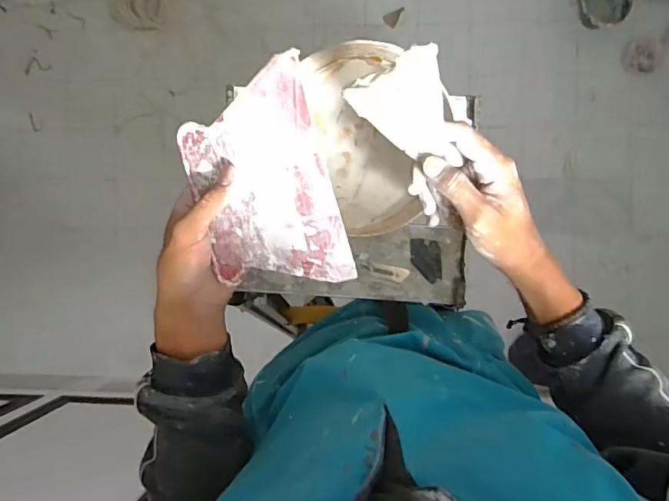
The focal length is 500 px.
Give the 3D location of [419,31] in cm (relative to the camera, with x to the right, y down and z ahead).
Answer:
(46.0, -118.5, 270.3)

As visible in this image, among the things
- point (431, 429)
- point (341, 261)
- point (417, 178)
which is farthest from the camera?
point (417, 178)

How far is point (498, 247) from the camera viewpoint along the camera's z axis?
39.7cm

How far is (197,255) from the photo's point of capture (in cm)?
39.5

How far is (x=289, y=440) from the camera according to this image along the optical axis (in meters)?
0.39

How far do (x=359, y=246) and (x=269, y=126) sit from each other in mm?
236

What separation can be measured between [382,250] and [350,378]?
0.23 meters

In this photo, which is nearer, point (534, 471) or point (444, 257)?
point (534, 471)

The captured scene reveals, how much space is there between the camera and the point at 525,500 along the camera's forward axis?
0.25 meters

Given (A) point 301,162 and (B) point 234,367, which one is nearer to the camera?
(A) point 301,162

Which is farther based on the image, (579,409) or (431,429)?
(579,409)

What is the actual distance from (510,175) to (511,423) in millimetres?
192

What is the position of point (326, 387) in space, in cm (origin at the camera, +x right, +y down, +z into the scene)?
(-0.7, 11.2, 40.9)

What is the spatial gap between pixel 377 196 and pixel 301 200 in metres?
0.21

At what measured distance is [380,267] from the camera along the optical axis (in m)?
0.59

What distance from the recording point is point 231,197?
0.41 m

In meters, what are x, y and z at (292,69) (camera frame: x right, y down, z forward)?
(-0.031, -0.136, 0.374)

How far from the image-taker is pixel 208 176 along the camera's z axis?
0.41m

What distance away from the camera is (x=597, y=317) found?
413mm

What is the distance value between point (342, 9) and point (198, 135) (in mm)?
2592

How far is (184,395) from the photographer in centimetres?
41.9

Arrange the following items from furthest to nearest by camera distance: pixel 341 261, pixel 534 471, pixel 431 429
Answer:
1. pixel 341 261
2. pixel 431 429
3. pixel 534 471

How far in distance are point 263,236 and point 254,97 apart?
107mm
